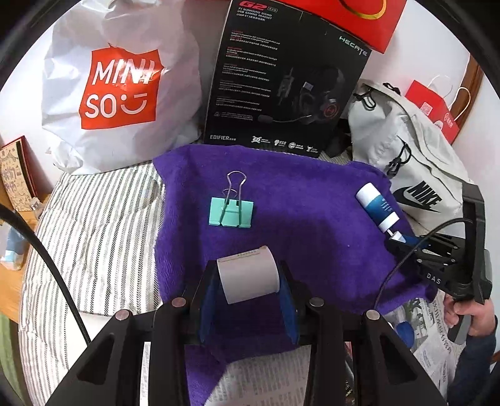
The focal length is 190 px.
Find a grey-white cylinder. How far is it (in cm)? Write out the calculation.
Pixel: (248, 275)
Opposite edges: (221, 282), (277, 267)
Size in the image = √((277 − 221)² + (282 − 267)²) = 58 px
Actual size ≈ 3.1 cm
Depth = focal length × actual size / size in the image = 190 × 3.1 / 58 = 10.2 cm
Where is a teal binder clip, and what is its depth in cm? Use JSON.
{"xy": [231, 212], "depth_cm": 18.6}
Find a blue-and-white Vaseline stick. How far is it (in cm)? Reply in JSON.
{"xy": [378, 208], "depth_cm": 23.7}
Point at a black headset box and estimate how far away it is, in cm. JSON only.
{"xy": [287, 78], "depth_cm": 20.3}
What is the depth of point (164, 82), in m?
0.128
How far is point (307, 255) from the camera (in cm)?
19.0
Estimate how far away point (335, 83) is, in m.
0.209
